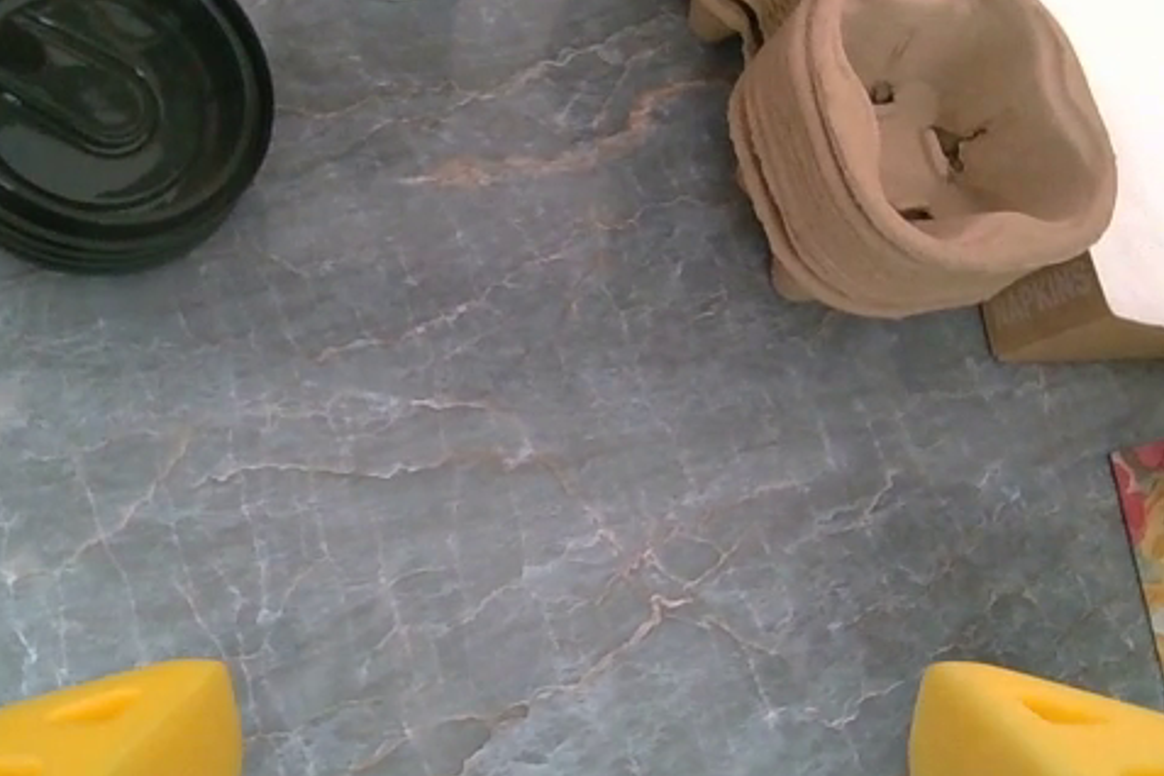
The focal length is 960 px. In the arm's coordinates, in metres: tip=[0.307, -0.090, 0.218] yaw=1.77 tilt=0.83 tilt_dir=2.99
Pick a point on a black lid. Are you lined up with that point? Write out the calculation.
Black lid: pixel (81, 69)
Going straight down, the gripper lands at: (340, 679)
Error right in the image ≈ -0.084 m
Error up in the image ≈ 0.160 m
Image right, in the arm's axes = (cos(yaw), sin(yaw)) = (cos(1.77), sin(1.77)) = (-0.198, 0.980)
Image up, in the arm's axes = (-sin(yaw), cos(yaw)) = (-0.980, -0.198)
Move = error right · image right + error up · image up = -0.084 · (-0.198, 0.980) + 0.160 · (-0.980, -0.198) = (-0.140, -0.114) m
New position = tip + move = (0.307, -0.090) + (-0.140, -0.114) = (0.167, -0.204) m
Distance to move = √((-0.140)² + (-0.114)²) = 0.181 m
Lined up (within 0.02 m)? 0.181 ≥ 0.02, so no
